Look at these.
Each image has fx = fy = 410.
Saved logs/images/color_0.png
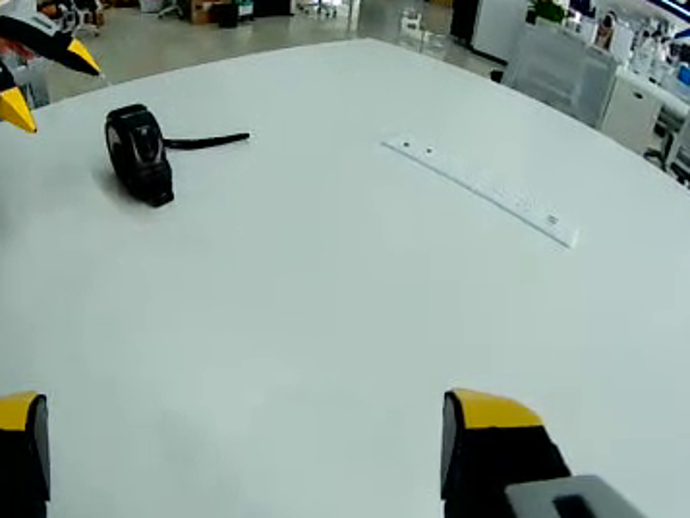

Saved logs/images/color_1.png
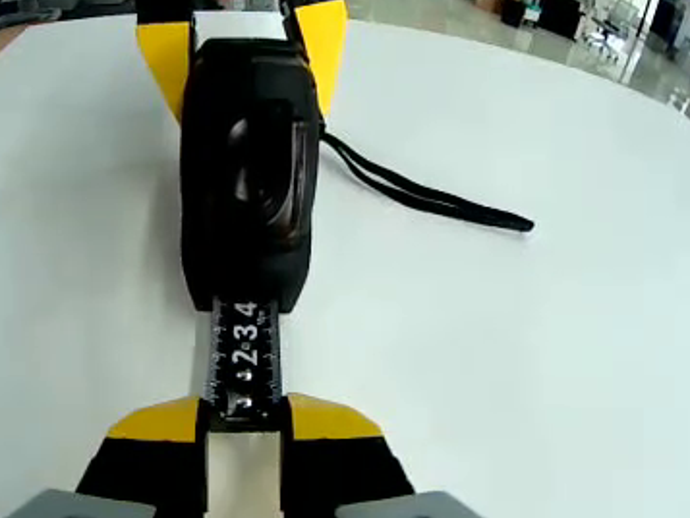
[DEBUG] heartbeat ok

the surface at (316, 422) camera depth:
9 cm.
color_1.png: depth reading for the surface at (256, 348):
13 cm.
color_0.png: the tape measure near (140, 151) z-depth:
35 cm.
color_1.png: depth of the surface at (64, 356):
12 cm.
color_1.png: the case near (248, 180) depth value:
12 cm.
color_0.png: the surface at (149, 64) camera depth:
282 cm.
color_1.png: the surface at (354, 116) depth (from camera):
27 cm.
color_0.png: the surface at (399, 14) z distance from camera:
517 cm.
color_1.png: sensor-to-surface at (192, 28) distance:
13 cm.
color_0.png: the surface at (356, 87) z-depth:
73 cm.
